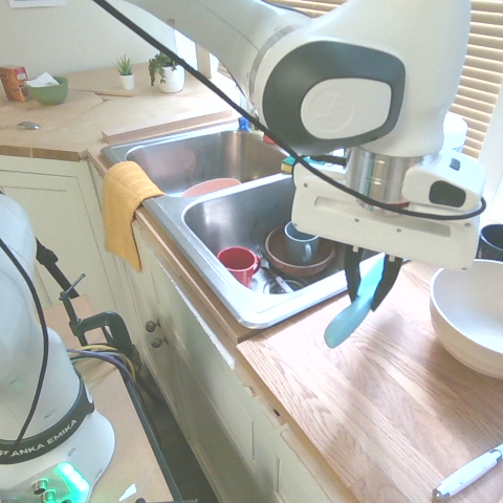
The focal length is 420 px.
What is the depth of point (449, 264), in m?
0.423
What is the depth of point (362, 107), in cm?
30.9
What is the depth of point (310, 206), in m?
0.462
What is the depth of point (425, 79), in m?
0.321
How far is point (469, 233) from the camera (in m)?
0.388
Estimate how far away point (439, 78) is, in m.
0.322
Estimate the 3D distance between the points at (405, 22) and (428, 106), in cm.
6.7
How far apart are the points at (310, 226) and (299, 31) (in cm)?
21.7
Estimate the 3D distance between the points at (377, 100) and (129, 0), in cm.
21.4
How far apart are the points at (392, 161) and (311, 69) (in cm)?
11.8
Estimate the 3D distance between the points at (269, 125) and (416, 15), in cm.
12.9
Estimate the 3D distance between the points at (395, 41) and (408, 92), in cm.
4.0
